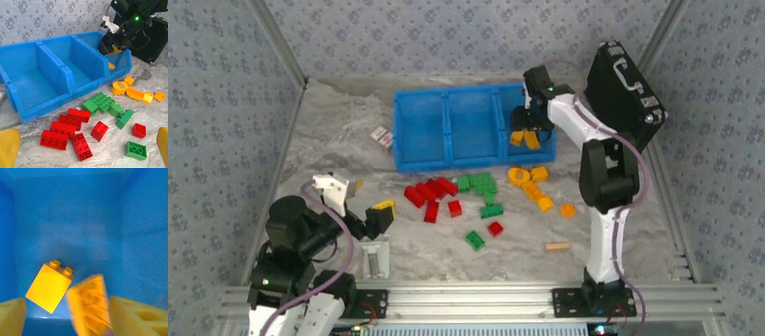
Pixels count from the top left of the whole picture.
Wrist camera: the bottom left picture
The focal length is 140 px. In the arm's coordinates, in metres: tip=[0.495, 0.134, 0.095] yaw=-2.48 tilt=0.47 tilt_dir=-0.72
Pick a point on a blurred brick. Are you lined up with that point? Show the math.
Blurred brick: pixel (89, 306)
Spot straight below the gripper: (72, 283)
Offset right in the picture ≈ 0.018 m
Offset up in the picture ≈ -0.015 m
Picture right, in the arm's axes = (cos(yaw), sin(yaw)) = (cos(-2.48), sin(-2.48)) = (-0.789, -0.614)
Picture up, in the arm's axes = (-sin(yaw), cos(yaw)) = (0.614, -0.789)
Move = offset right × picture right + offset up × picture up = 0.018 × (-0.789, -0.614) + (-0.015) × (0.614, -0.789) = (-0.023, 0.001) m
Target = tip + move = (0.495, 0.134) + (-0.023, 0.001) = (0.472, 0.135) m
Distance to move = √((-0.023)² + 0.001²) = 0.023 m
Lined up (within 0.02 m)? 0.023 ≥ 0.02, so no
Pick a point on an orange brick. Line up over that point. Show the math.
Orange brick: pixel (48, 286)
Spot straight below the gripper: (72, 283)
Offset right in the picture ≈ -0.021 m
Offset up in the picture ≈ 0.004 m
Picture right, in the arm's axes = (cos(yaw), sin(yaw)) = (cos(-2.48), sin(-2.48)) = (-0.789, -0.614)
Picture up, in the arm's axes = (-sin(yaw), cos(yaw)) = (0.614, -0.789)
Move = offset right × picture right + offset up × picture up = -0.021 × (-0.789, -0.614) + 0.004 × (0.614, -0.789) = (0.019, 0.010) m
Target = tip + move = (0.495, 0.134) + (0.019, 0.010) = (0.514, 0.144) m
Distance to move = √(0.019² + 0.010²) = 0.021 m
Lined up before the move (within 0.02 m)? 0.021 ≥ 0.02, so no
